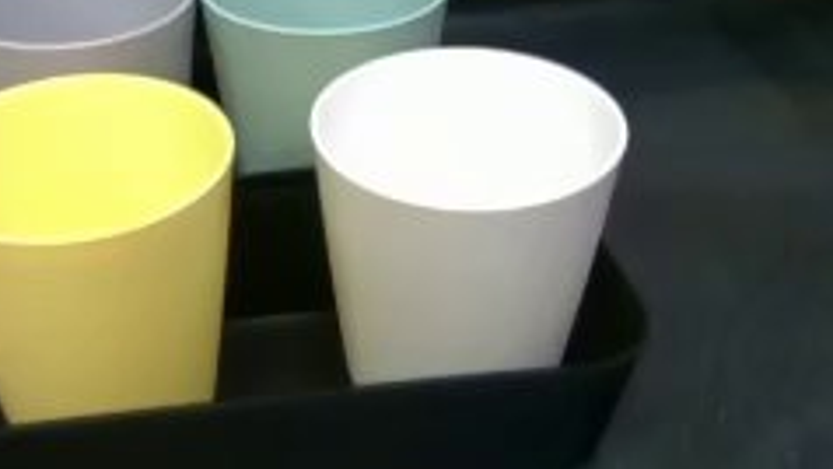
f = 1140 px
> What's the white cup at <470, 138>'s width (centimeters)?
6.3 centimeters
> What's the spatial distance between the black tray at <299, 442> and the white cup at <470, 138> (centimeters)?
9.0 centimeters
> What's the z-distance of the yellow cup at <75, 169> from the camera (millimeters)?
296 millimeters
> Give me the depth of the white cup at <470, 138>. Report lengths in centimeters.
29.5 centimeters
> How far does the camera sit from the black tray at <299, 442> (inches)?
10.6 inches
